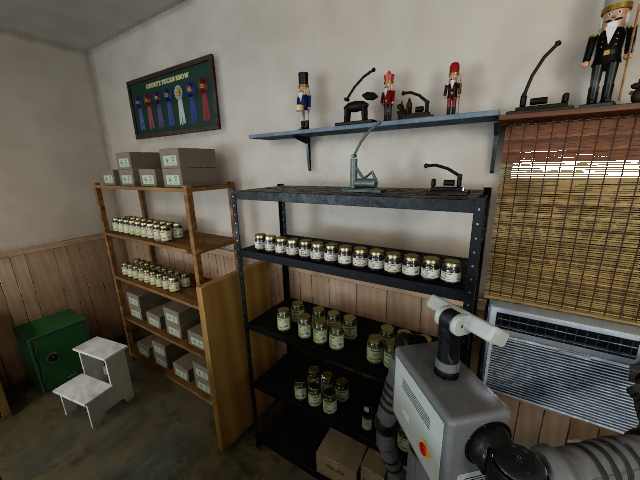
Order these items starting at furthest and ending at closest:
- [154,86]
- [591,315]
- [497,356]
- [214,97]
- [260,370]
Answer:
[154,86] > [260,370] > [214,97] > [497,356] > [591,315]

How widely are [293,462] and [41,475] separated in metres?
1.640

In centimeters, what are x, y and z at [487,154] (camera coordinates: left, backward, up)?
(-75.5, -130.3, 38.5)

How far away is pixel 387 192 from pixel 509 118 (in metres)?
0.513

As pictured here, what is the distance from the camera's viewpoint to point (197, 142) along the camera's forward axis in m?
2.317

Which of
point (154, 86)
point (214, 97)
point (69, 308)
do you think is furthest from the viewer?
point (69, 308)

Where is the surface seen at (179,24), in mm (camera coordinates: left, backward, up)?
(1033, -2128, 1585)

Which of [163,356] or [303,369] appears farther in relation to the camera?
[163,356]

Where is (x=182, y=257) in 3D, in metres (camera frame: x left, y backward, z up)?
(1.331, -2.800, -0.169)

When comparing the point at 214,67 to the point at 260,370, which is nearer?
the point at 214,67

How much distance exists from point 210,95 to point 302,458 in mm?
2546

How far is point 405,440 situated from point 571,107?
1.533 meters

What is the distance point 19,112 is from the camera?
99.28 inches

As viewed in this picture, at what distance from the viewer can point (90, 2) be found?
2038 mm

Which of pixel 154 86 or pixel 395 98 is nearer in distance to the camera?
pixel 395 98

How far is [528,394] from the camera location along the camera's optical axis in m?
1.344

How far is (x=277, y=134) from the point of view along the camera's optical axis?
1.636 m

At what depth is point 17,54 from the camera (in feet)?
8.112

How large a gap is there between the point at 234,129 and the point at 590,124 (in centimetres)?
193.8

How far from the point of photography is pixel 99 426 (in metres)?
2.224

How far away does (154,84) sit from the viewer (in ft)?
7.904

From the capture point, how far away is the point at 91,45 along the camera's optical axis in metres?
2.742

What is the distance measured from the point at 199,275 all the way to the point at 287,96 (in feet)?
4.294
